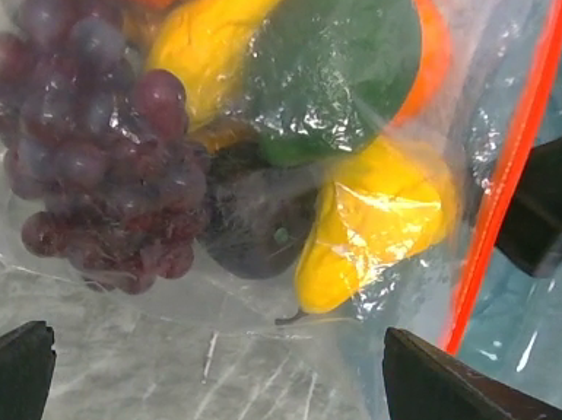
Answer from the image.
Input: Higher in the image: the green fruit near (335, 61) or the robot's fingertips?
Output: The green fruit near (335, 61)
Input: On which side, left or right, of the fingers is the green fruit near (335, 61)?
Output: Right
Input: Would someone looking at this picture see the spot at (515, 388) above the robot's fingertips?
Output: No
